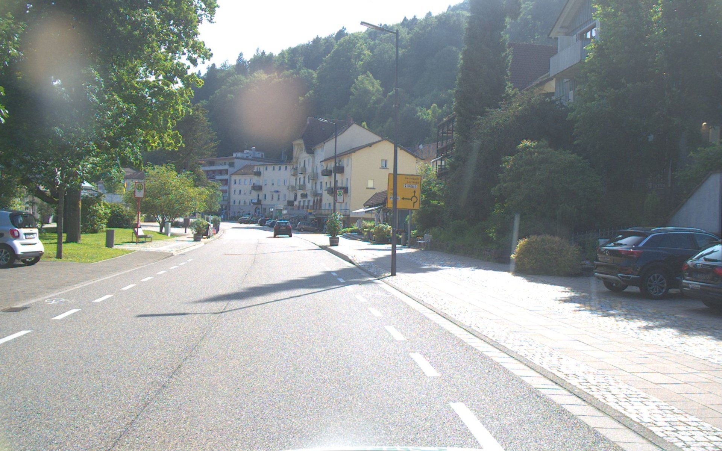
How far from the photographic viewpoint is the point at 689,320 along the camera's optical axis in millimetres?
10459

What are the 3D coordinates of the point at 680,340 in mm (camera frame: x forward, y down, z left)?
(8560, 1595, -4419)

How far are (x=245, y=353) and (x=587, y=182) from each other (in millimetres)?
18743

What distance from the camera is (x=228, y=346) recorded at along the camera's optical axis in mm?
7518

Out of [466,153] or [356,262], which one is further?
[466,153]

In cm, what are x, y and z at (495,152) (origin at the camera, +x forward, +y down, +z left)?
(2937, -323, -621)

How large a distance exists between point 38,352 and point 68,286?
755 cm

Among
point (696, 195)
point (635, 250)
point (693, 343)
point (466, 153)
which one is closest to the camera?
point (693, 343)

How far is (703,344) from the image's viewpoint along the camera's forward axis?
8.29 m

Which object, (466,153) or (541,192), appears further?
(466,153)

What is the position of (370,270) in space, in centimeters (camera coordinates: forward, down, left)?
(1990, 153, -11)

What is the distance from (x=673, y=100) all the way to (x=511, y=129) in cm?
741

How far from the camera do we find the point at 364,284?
1556cm

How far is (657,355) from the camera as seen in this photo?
7.46 m

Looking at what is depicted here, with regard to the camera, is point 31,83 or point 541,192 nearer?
point 31,83

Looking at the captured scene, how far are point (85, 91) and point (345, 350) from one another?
674 inches

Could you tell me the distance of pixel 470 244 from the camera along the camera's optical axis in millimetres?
27953

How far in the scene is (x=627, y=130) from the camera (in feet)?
77.4

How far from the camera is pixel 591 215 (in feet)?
80.2

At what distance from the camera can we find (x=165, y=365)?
651cm

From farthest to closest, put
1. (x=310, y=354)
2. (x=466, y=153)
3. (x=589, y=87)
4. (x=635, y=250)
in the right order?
(x=466, y=153)
(x=589, y=87)
(x=635, y=250)
(x=310, y=354)

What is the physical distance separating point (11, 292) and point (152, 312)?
4.28 meters

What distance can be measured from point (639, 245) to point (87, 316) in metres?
11.5
